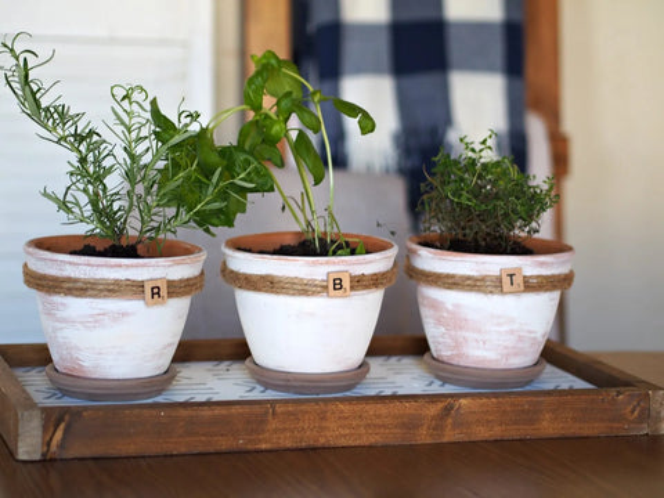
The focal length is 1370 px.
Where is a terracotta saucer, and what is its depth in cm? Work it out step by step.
Pixel: (109, 386)
Edges: (49, 379), (168, 386)
Apparent span = sqrt((168 - 49)**2 + (386 - 379)**2) = 119 px
Real span ~ 9.1 cm
Distance = focal length * real span / apparent span = 1370 * 9.1 / 119 = 104.8 cm
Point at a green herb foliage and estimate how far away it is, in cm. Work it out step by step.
Pixel: (277, 127)
Edges: (266, 51), (335, 253)
Apparent span = sqrt((335 - 266)**2 + (253 - 51)**2) = 213 px
Real span ~ 17.0 cm
Distance = focal length * real span / apparent span = 1370 * 17.0 / 213 = 109.3 cm
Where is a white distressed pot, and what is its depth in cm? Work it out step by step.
Pixel: (111, 317)
Edges: (38, 298), (184, 320)
Apparent span = sqrt((184 - 38)**2 + (320 - 298)**2) = 148 px
Real span ~ 11.3 cm
Distance = focal length * real span / apparent span = 1370 * 11.3 / 148 = 104.6 cm
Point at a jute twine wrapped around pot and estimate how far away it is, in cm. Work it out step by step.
Pixel: (107, 285)
Edges: (25, 284), (202, 288)
Apparent span = sqrt((202 - 25)**2 + (288 - 284)**2) = 177 px
Real span ~ 13.3 cm
Distance = focal length * real span / apparent span = 1370 * 13.3 / 177 = 102.9 cm
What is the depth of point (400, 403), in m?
1.043
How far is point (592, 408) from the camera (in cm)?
108.3
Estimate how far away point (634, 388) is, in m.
1.110
